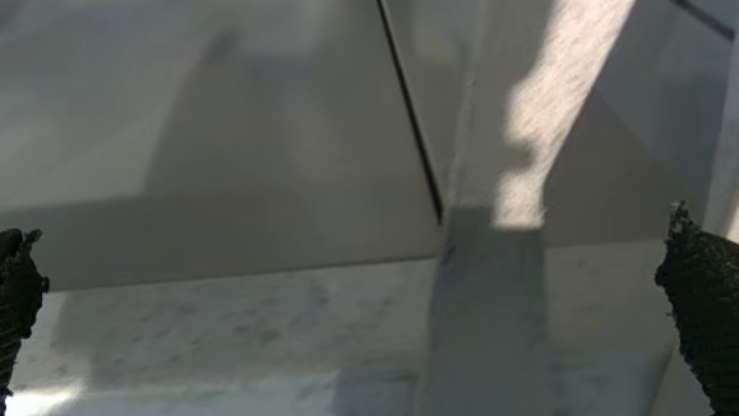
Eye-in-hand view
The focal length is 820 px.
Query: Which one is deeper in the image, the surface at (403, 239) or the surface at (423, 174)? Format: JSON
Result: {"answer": "surface at (423, 174)"}
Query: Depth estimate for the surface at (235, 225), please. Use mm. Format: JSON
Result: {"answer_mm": 265}
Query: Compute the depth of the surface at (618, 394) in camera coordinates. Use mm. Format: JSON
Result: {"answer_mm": 169}
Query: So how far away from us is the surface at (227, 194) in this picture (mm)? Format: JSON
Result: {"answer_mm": 284}
